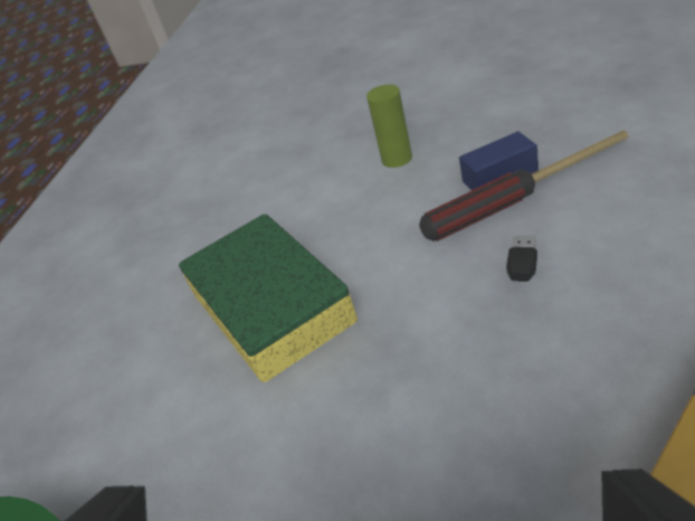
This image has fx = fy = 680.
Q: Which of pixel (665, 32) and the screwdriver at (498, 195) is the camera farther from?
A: Pixel (665, 32).
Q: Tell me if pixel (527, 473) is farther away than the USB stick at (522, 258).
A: No.
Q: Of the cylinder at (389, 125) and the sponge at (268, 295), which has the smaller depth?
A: The sponge.
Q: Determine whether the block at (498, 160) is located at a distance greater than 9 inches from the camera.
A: Yes.
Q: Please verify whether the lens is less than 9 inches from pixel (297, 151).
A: No.
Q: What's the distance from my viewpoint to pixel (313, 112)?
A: Approximately 21.7 inches.
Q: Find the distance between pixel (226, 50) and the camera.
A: Approximately 27.2 inches.
